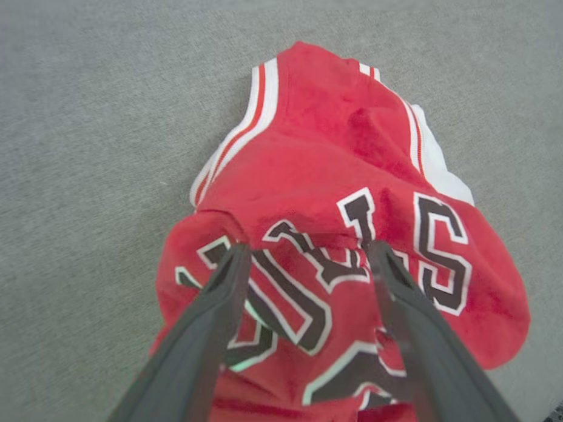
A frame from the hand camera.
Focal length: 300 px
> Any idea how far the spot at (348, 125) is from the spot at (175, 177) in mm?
110 millimetres.
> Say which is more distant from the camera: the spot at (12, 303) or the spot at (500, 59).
The spot at (500, 59).
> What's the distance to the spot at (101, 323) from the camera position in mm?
169 millimetres.
